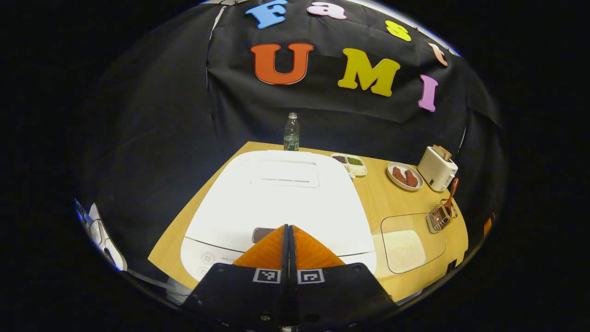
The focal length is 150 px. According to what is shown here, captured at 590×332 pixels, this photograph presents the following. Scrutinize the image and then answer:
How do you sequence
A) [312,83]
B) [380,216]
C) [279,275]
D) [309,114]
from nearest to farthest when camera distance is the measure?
[279,275], [380,216], [312,83], [309,114]

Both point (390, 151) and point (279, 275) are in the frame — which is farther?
point (390, 151)

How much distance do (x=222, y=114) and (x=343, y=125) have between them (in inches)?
27.50

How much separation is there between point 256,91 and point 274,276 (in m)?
0.817

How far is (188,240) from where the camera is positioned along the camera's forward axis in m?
0.126

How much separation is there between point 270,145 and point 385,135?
66.9 cm

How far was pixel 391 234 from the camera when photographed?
0.301m

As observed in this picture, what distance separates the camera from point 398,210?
0.388 metres

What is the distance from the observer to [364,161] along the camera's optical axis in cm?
64.5

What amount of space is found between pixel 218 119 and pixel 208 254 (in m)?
0.859

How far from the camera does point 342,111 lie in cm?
69.0

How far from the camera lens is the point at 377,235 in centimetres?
30.3

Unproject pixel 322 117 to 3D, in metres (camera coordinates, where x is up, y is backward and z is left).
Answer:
(0.300, -0.726, -0.150)

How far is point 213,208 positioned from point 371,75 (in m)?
0.860

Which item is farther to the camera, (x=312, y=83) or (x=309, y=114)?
(x=309, y=114)

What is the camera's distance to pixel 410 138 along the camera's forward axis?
71.0 centimetres

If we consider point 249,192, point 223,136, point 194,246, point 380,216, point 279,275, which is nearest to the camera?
point 279,275

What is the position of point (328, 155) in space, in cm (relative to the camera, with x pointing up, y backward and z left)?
(6.7, -66.4, -16.1)

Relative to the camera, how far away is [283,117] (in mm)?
747

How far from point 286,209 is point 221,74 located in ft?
2.772

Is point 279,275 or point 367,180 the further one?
point 367,180

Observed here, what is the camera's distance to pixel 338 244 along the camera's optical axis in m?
0.144

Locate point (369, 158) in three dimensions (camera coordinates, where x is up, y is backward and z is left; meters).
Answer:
(0.053, -0.675, -0.385)
